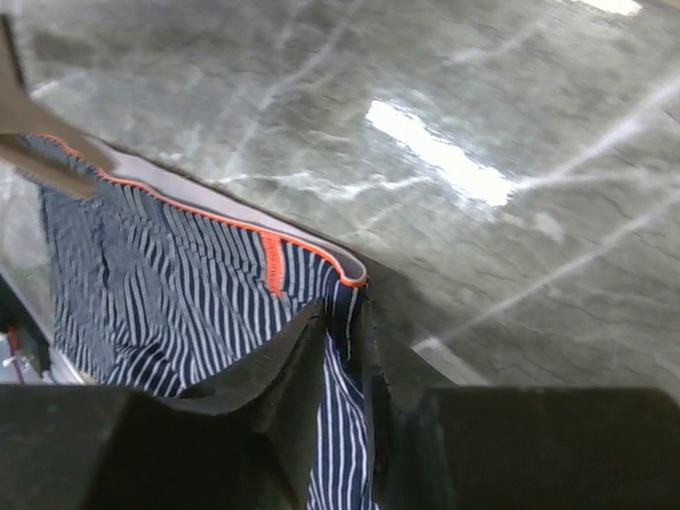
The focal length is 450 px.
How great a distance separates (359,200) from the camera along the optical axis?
155 mm

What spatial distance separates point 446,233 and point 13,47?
32.8 cm

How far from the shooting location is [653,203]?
100 millimetres

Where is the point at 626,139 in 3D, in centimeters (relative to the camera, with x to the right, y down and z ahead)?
(6.6, -2.6, 9.9)

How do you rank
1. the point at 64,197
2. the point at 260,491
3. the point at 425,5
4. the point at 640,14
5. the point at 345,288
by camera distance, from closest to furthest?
the point at 260,491
the point at 640,14
the point at 425,5
the point at 345,288
the point at 64,197

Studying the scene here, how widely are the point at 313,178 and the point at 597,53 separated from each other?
98mm

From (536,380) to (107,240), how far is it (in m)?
0.266

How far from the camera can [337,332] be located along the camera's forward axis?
0.168 metres

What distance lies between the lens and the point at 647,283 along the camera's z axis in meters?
0.106

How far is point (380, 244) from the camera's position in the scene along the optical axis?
155 mm

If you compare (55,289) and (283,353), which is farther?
(55,289)

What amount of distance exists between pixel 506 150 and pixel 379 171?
0.042 meters

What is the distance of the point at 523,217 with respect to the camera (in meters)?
0.120

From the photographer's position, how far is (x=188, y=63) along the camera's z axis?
7.53 inches

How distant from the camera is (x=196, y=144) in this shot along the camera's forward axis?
0.206 m

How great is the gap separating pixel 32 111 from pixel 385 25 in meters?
0.100

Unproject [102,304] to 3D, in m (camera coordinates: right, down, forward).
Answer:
(-0.171, 0.035, 0.328)

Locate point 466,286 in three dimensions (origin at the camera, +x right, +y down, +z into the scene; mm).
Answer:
(39, 10, 139)

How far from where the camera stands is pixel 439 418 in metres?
0.032

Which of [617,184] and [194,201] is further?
[194,201]

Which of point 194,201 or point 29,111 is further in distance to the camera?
point 194,201

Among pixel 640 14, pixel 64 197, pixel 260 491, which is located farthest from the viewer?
pixel 64 197

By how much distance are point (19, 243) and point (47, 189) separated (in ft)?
0.482
